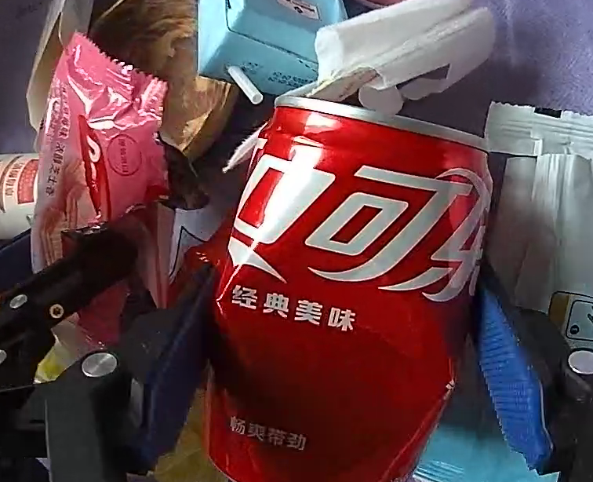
Which has the lower depth value, the point at column 170, row 384 or the point at column 13, row 217?
Answer: point at column 170, row 384
I wonder if the point at column 64, row 395 is further away from the camera than the point at column 166, row 277. (Y/N)
Answer: N
Along the optical axis, what's the offset from the point at column 118, row 358 to the point at column 42, row 309? Use cm.
Answer: 5.5
Say the depth of the point at column 17, row 126. Use cm.
Answer: 30.8
I'd like to know the distance between the point at column 118, row 358 and the point at column 166, row 277. Use cm.
Answer: 9.7
Could you tell me how far apart the point at column 13, row 217 and the point at column 170, row 384 really are? Use cm.
Answer: 18.7
